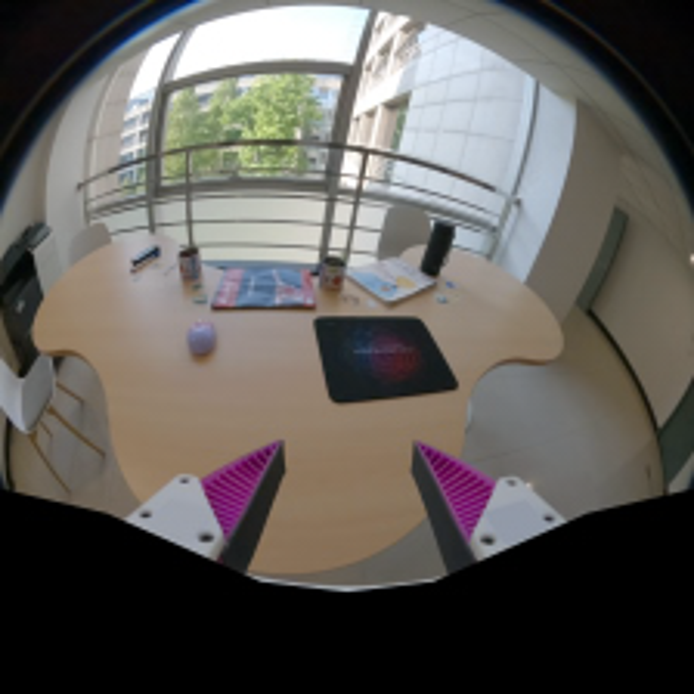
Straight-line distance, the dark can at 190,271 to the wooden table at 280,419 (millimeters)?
547 millimeters
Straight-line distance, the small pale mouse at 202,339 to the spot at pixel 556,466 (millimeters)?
1996 millimeters
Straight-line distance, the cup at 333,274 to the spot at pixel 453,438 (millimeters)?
510 millimeters
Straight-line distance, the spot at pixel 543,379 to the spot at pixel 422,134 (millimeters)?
2292 millimeters
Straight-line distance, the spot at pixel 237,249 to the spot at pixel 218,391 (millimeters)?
1908 millimeters
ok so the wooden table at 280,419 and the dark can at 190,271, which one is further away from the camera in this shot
the dark can
